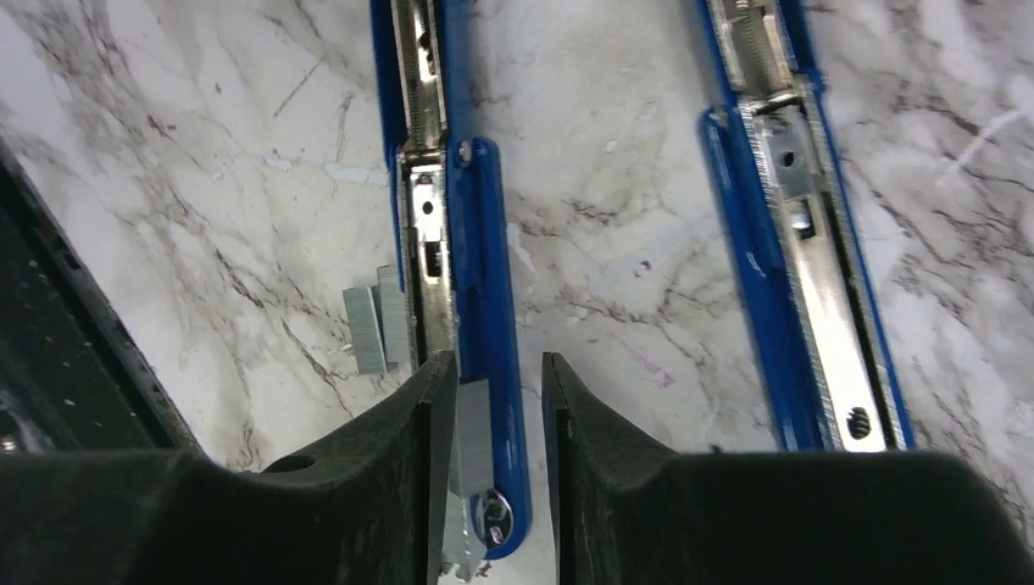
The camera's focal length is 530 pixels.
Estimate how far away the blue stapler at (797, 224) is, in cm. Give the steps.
True size ≈ 3.2 cm
Edges: (731, 241), (849, 211)
Size in pixels = √((849 - 731)² + (241 - 211)²) = 122 px
Depth = focal length × true size / size in pixels = 530 × 3.2 / 122 = 13.9 cm
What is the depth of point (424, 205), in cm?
15.9
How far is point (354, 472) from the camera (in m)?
0.066
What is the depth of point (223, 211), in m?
0.211
